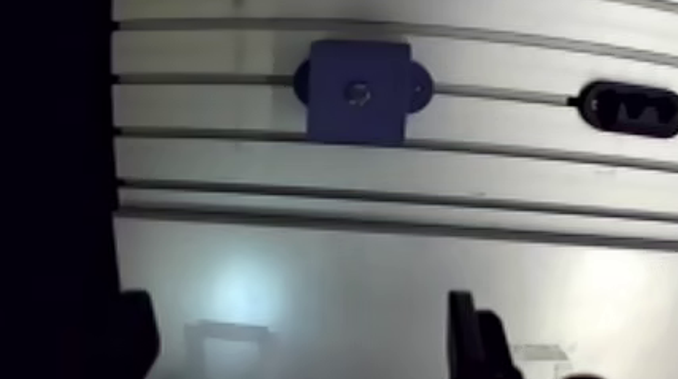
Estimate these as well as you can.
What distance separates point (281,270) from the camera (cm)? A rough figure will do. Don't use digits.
Fifty-six centimetres
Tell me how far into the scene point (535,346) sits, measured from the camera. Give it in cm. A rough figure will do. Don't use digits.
Fifty-six centimetres
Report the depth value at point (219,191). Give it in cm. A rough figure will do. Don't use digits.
Fifty-six centimetres
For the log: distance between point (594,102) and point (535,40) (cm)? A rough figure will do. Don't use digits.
Seven centimetres
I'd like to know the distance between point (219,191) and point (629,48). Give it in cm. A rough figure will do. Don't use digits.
Forty centimetres
